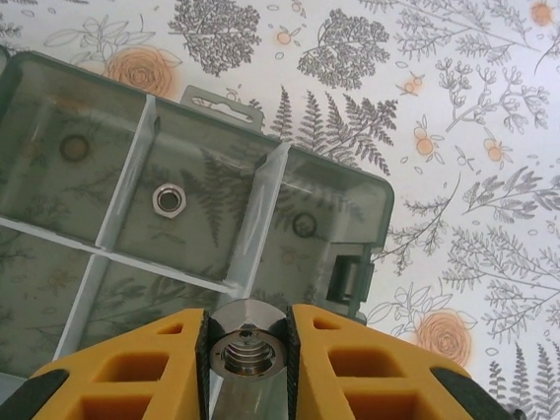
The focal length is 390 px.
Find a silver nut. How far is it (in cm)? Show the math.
Position in the image: (247, 328)
Edge pixels: (247, 299), (247, 380)
Size in the image = 380 − 299 = 81 px
Real size ≈ 2.0 cm
Depth = focal length × real size / size in the image = 390 × 2.0 / 81 = 9.6 cm
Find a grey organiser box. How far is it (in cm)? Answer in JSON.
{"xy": [57, 254], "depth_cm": 20.8}
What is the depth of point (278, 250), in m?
0.23
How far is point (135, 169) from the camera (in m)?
0.21
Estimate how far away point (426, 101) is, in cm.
27.5
